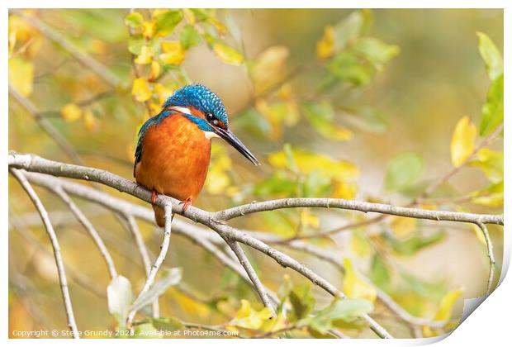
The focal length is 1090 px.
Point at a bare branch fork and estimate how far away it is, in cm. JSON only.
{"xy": [243, 210], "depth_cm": 78.4}
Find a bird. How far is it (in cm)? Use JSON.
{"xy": [182, 145], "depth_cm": 91.9}
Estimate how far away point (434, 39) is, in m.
1.298
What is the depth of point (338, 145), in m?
1.353
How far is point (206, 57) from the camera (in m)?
1.132
